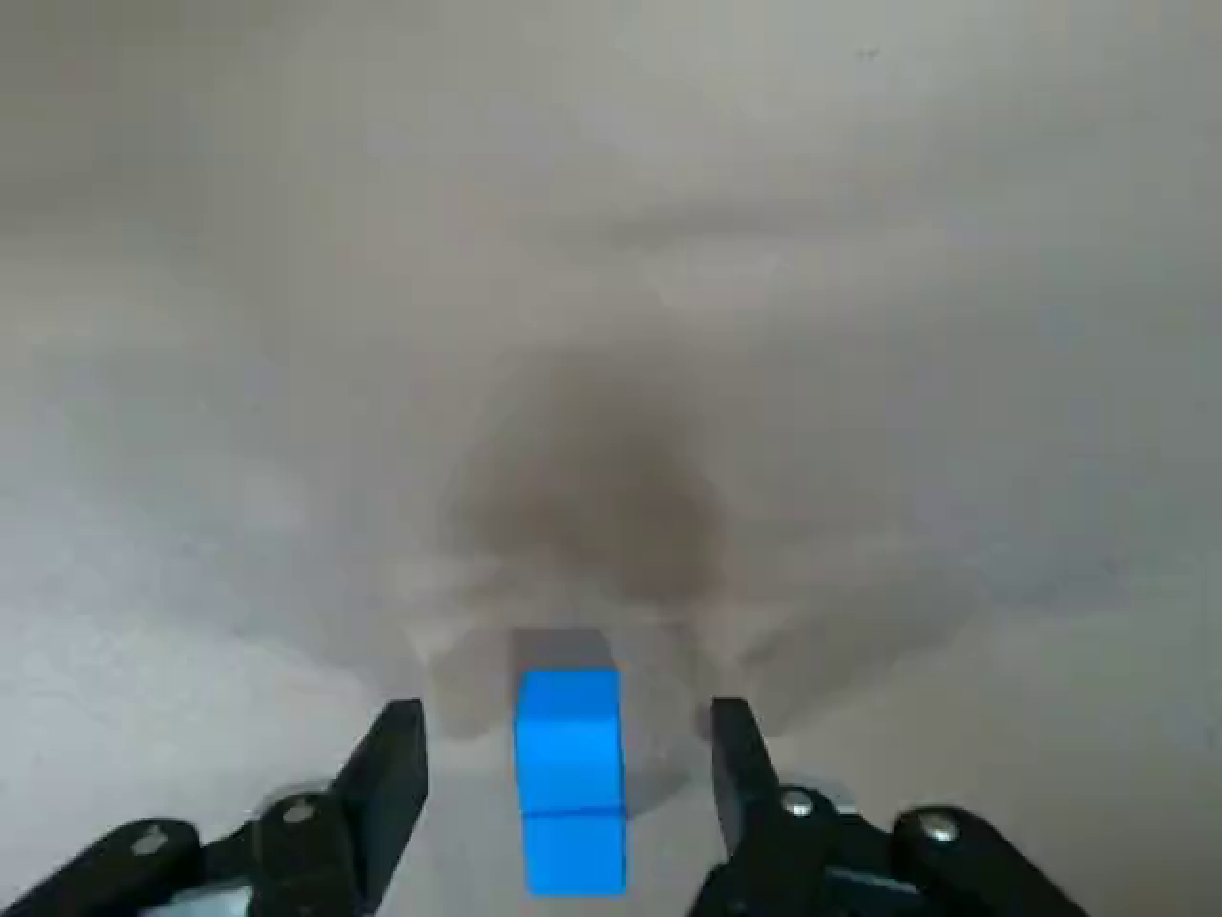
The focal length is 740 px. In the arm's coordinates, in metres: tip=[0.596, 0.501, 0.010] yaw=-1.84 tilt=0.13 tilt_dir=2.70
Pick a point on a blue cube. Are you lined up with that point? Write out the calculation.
Blue cube: pixel (569, 784)
Spot straight below the gripper: (573, 720)
Error right in the image: about 0.000 m
Error up in the image: about -0.001 m
Image right, in the arm's axes = (cos(yaw), sin(yaw)) = (cos(-1.84), sin(-1.84)) = (-0.266, -0.964)
Image up, in the arm's axes = (-sin(yaw), cos(yaw)) = (0.964, -0.266)
Move = error right * image right + error up * image up = 0.000 * (-0.266, -0.964) + (-0.001) * (0.964, -0.266) = (-0.001, 0.000) m
Goal = tip + move = (0.596, 0.501) + (-0.001, 0.000) = (0.595, 0.501) m
Length of the move = sqrt((-0.001)^2 + 0.000^2) = 0.001 m
Lined up (within 0.02 m)? 0.001 < 0.02, so yes
